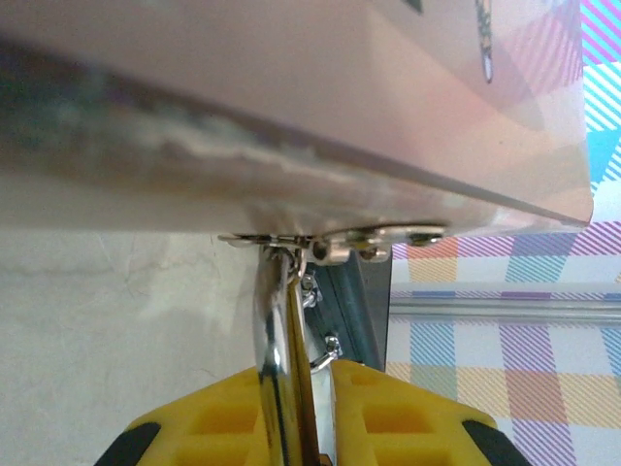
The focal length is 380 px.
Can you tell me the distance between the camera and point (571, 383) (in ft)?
2.244

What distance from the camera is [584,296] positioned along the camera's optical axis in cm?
72.6

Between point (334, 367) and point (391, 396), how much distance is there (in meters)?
0.015

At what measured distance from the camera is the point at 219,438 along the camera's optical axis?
5.9 centimetres

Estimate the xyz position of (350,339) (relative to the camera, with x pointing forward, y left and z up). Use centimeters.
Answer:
(36.3, -4.4, -10.0)

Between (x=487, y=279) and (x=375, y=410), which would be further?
(x=487, y=279)

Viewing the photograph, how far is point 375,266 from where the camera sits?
392mm

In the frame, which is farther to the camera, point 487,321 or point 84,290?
point 487,321

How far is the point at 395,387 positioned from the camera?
0.074 m

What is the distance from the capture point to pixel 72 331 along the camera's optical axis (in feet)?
0.439

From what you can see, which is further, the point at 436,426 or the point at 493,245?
the point at 493,245

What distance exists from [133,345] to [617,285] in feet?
2.698

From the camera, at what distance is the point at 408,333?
32.21 inches

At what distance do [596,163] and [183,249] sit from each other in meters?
0.530

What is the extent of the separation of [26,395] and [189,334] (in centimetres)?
8.5

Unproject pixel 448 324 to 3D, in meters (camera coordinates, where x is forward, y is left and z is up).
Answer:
(0.806, -0.305, -0.192)

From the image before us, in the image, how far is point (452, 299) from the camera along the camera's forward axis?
0.805 meters
